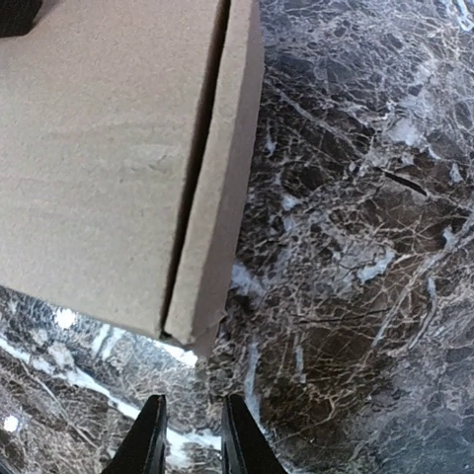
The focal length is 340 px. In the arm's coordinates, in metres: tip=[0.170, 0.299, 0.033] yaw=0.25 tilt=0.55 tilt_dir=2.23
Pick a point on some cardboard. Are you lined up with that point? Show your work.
Cardboard: at (68, 158)
Going straight down, the gripper lands at: (211, 382)
Gap right in the picture ≈ -0.024 m
Gap up in the picture ≈ 0.070 m
Picture right, in the arm's axes = (cos(yaw), sin(yaw)) = (cos(0.25), sin(0.25)) = (0.969, 0.247)
Picture up, in the arm's axes = (-sin(yaw), cos(yaw)) = (-0.247, 0.969)
Move = gap right · picture right + gap up · picture up = -0.024 · (0.969, 0.247) + 0.070 · (-0.247, 0.969) = (-0.041, 0.062) m
Target = tip + move = (0.170, 0.299) + (-0.041, 0.062) = (0.129, 0.361) m
Distance to move = √((-0.041)² + 0.062²) = 0.074 m
Lined up (within 0.02 m)? 0.074 ≥ 0.02, so no
